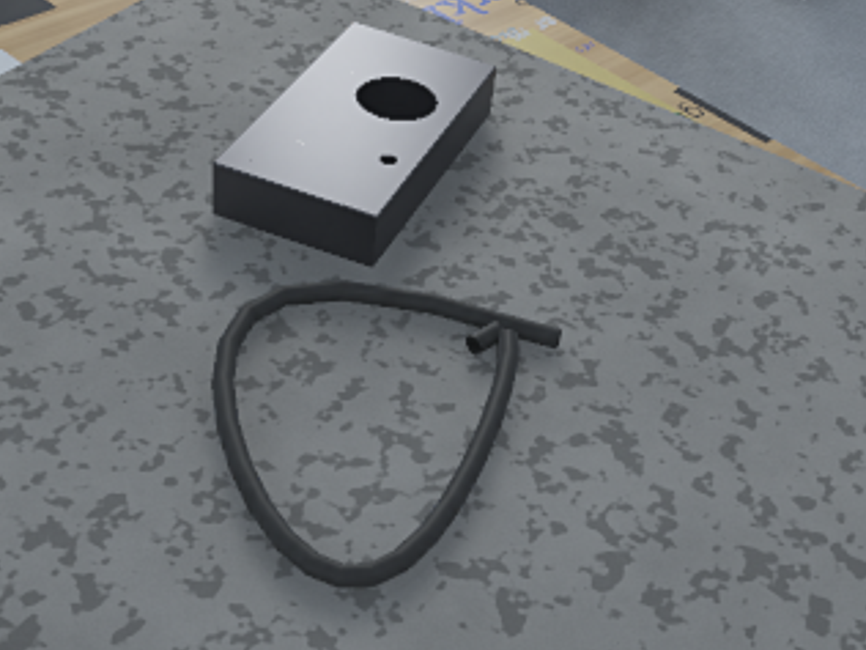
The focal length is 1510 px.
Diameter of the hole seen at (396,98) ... 3 centimetres
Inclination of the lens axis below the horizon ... 39 degrees
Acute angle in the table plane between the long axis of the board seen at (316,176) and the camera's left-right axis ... 68 degrees
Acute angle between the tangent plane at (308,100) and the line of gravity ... 90 degrees
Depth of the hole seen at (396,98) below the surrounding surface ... 1 centimetre
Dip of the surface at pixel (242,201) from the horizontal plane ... 90 degrees
